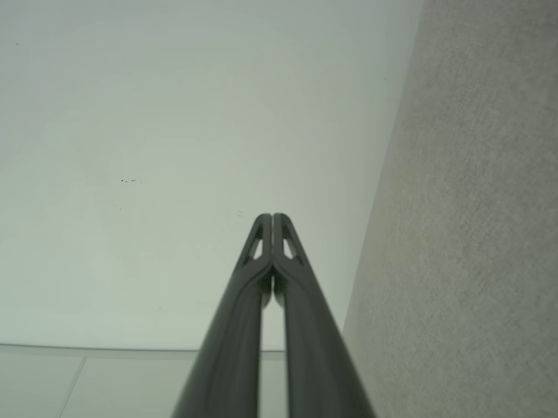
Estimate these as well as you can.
What's the camera-distance offset of the point at (96,73) beyond the point at (505,251)? A rough figure will do.
Answer:
327 mm
Estimate depth: the point at (546,341). A rough figure will do.
Answer:
146 mm
Measure how far the point at (479,210) and the point at (546,341) are from each other. A rough figure will do.
Answer:
85 mm
Say which is more distant from the camera: the point at (533,231) or the point at (28,188).
Answer:
the point at (28,188)
Camera distance of the point at (479,210)? A rough figure will do.
Answer:
196 mm
